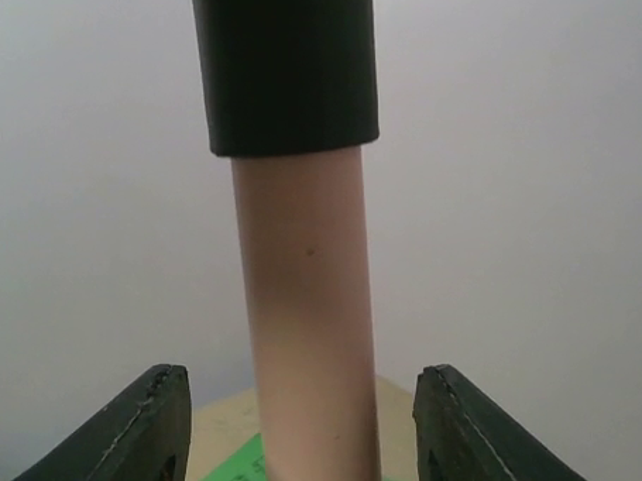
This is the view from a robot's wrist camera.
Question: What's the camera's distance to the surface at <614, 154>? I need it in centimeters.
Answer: about 47.5 cm

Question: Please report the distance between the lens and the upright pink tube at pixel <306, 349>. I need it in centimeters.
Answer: about 7.8 cm

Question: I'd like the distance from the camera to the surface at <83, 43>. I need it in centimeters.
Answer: about 64.4 cm

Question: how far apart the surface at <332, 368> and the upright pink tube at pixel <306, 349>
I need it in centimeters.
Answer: about 0.5 cm

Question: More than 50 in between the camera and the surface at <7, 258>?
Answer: no

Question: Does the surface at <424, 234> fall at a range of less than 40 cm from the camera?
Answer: no

